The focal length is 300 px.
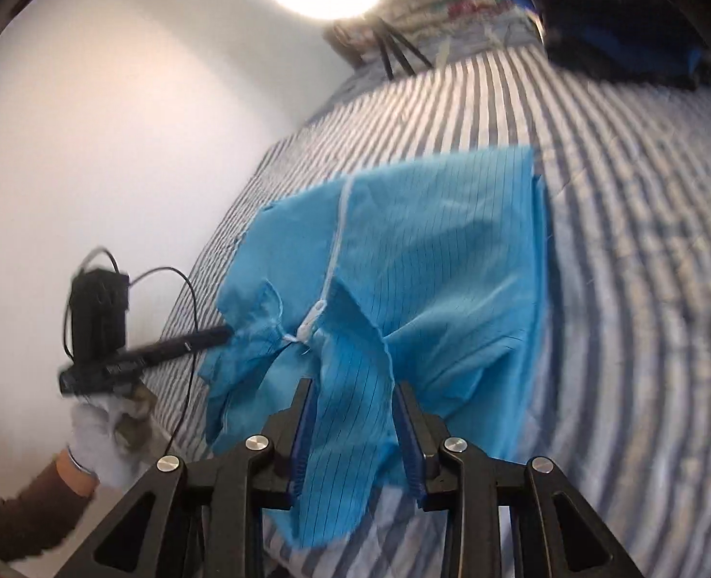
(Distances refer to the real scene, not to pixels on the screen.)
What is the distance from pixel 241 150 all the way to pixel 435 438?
0.729 meters

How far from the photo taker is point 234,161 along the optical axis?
0.611 metres

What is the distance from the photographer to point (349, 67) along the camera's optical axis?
1009 mm

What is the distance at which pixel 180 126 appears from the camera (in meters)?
0.495

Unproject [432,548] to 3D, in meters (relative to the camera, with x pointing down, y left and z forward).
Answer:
(0.136, -0.042, 0.109)

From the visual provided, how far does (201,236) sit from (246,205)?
114 mm

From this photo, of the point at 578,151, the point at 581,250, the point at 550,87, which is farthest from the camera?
the point at 550,87

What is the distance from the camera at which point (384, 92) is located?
55.1 cm

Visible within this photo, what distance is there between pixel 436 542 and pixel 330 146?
0.568 meters

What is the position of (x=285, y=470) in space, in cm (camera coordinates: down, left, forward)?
(4.9, 1.9, 6.9)

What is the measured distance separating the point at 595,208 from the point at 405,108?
0.378 m

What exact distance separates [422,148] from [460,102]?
0.118 metres

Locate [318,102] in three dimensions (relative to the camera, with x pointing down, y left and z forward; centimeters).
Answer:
(-62.0, 11.8, 85.0)

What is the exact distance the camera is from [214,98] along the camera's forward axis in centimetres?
55.5

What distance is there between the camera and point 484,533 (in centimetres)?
4.2

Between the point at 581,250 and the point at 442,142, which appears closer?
the point at 581,250

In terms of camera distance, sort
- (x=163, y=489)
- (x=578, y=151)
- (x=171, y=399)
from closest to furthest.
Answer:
(x=163, y=489), (x=578, y=151), (x=171, y=399)

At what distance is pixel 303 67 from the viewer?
2.628ft

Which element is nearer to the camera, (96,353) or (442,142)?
(96,353)

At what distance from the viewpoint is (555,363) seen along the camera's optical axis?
0.132m

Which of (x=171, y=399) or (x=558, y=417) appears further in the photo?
(x=171, y=399)

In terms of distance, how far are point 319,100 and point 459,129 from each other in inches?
29.37

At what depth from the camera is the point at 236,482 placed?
0.191 feet
